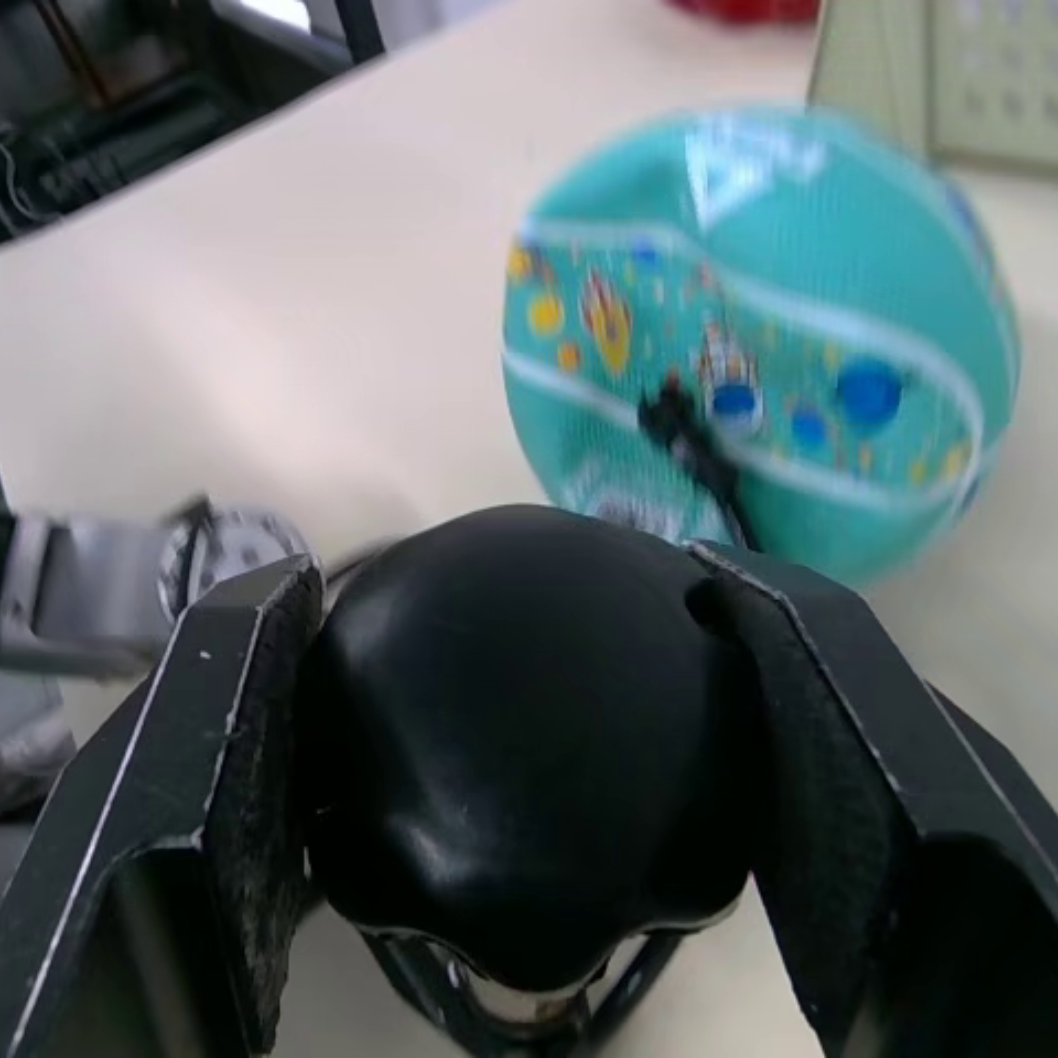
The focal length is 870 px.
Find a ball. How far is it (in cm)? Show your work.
Position in the image: (761, 333)
Edge pixels: (507, 267), (1016, 393)
Apparent size = √((1016 - 507)² + (393 - 267)²) = 524 px
Physical size ≈ 17.3 cm
Distance = focal length × physical size / apparent size = 870 × 17.3 / 524 = 28.7 cm
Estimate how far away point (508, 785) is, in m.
0.069
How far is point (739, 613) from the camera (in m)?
0.081
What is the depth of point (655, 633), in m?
0.078
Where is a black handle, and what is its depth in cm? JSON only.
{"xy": [519, 752], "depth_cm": 7.1}
